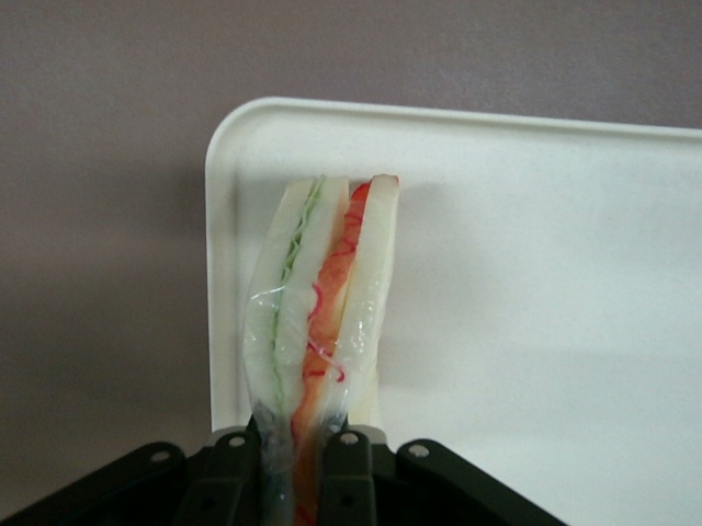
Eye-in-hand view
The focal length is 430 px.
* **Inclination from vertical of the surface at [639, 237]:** 89 degrees
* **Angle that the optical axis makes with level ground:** 74 degrees
